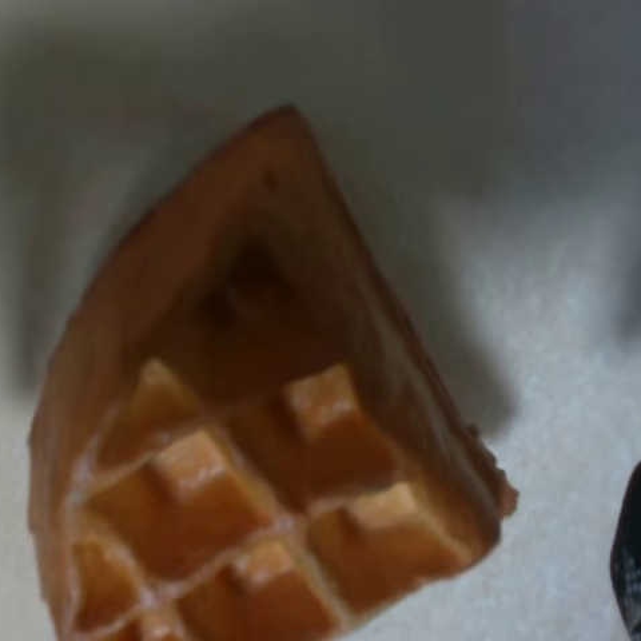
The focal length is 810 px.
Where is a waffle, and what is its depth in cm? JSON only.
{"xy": [261, 468], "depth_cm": 11.6}
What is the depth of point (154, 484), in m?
0.121
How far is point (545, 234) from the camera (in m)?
0.140
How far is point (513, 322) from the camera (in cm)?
14.6
